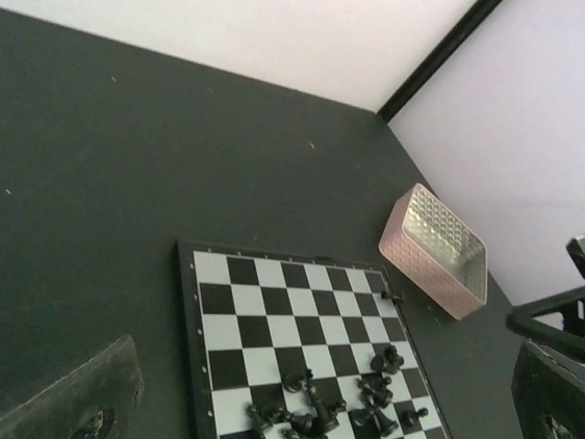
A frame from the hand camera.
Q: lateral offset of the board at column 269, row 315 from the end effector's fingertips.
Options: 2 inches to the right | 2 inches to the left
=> 2 inches to the left
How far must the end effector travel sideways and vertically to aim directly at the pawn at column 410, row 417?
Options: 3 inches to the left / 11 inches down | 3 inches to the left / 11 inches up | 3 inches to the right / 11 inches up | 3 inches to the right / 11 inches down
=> 3 inches to the right / 11 inches down
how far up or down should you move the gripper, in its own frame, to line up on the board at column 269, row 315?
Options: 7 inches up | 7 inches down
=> 7 inches down
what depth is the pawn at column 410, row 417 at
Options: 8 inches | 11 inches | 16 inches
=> 16 inches
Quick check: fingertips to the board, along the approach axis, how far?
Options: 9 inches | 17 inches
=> 9 inches
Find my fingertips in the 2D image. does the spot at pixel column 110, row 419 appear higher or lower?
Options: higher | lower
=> lower
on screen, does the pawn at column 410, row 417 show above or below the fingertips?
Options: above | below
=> below
